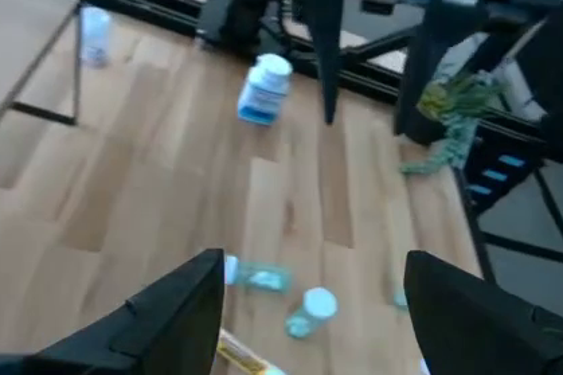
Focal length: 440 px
From this photo, how wide is the white bottle at 261,97 (centimeters)? Leave out the unit.
=> 5.2
Actual length of the white bottle at 261,97, please. Measure in centimeters. Leave out the unit.
=> 8.9
From the camera, how far is the white bottle at 261,97 (centimeters)? Leave out the unit.
=> 54.6
Estimate, in the real 3D scene, the distance from the white bottle at 261,97 to the cap at 321,304. Measure in centimeters. Leave out the unit.
=> 28.3
